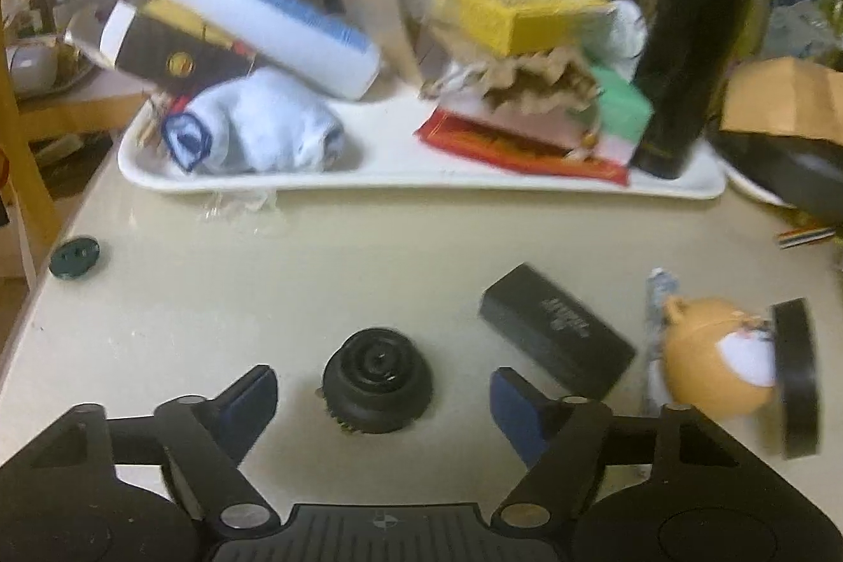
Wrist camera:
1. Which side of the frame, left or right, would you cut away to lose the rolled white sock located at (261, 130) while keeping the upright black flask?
left
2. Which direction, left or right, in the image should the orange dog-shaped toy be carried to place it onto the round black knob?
left
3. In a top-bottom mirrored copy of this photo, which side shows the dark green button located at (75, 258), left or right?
left
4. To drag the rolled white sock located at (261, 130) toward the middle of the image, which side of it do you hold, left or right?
right
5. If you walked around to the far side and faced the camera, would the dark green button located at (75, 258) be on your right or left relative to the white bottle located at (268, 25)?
right
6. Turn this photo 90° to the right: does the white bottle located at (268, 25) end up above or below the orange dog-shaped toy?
above
